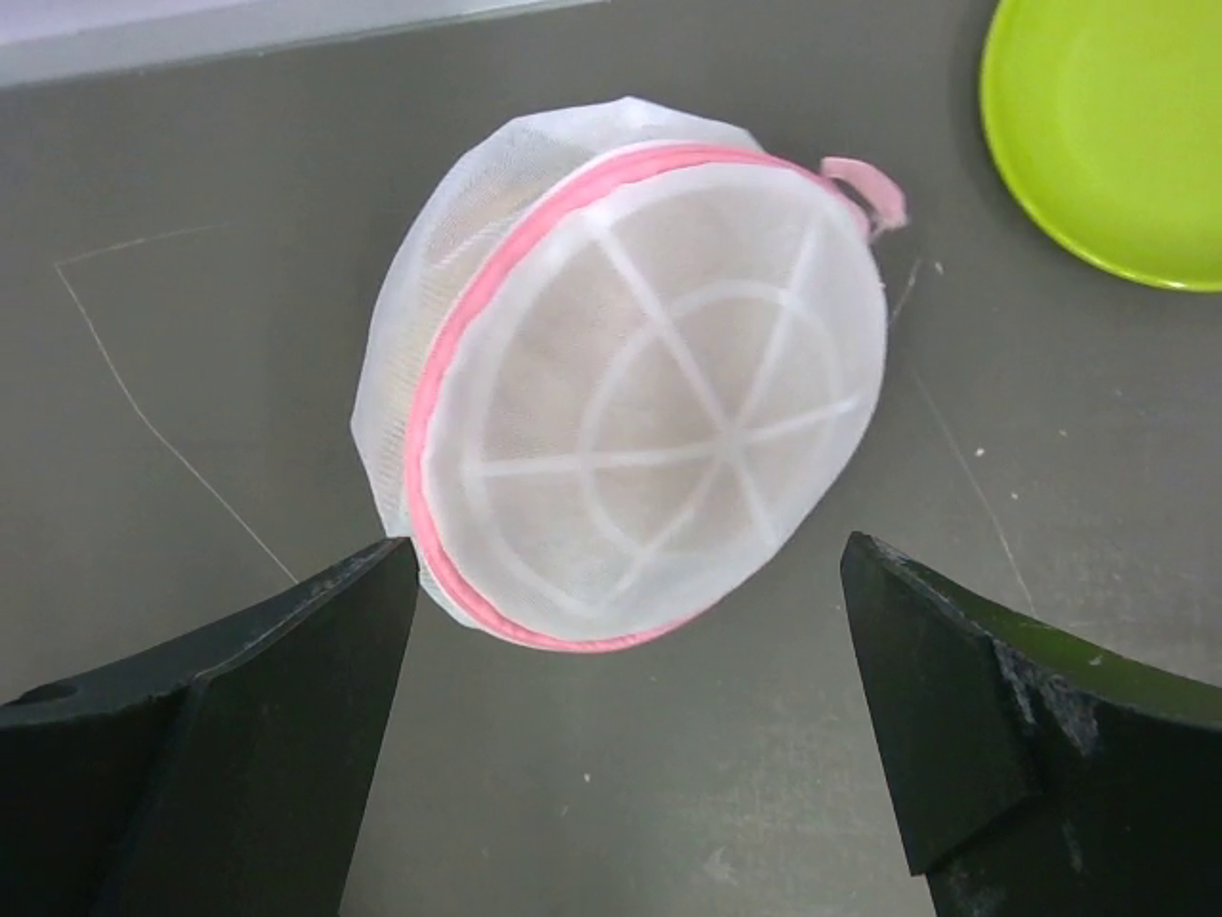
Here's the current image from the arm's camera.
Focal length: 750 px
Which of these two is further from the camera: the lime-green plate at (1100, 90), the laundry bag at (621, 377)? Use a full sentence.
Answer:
Of the two, the lime-green plate at (1100, 90) and the laundry bag at (621, 377), the farther is the lime-green plate.
